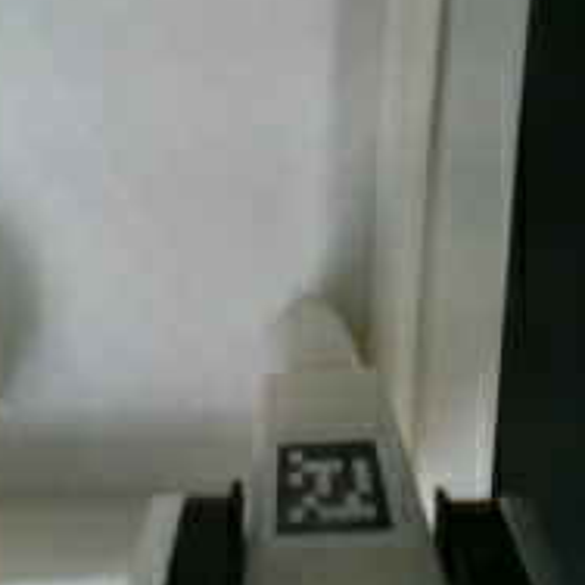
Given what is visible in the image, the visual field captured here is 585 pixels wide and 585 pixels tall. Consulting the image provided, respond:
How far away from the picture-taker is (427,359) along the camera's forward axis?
5.30 inches

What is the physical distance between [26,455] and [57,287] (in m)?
0.03

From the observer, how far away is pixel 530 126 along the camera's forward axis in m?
0.15

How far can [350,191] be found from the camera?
14.9cm

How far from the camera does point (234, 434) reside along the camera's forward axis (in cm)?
15.4

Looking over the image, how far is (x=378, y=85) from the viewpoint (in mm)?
146

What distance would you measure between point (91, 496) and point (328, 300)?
0.255 feet

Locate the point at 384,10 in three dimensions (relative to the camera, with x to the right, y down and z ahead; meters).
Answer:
(0.027, -0.047, 0.143)

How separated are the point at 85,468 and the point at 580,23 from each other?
17.0cm

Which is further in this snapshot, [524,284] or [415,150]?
[524,284]

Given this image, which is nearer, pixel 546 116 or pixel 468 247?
pixel 468 247

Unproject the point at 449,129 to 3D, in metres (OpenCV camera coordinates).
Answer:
(0.041, -0.024, 0.125)

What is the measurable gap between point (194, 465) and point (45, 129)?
0.07 m

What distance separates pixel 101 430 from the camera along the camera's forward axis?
0.491 ft

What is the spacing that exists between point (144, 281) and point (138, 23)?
0.135ft

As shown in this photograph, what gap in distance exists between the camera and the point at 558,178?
158 mm

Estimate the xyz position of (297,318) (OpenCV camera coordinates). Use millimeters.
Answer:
(1, 5, 149)

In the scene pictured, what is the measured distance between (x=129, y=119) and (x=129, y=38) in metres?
0.01

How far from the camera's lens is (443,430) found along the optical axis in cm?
13.8

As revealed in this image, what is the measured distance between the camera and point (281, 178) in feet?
0.48

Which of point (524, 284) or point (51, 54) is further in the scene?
point (524, 284)
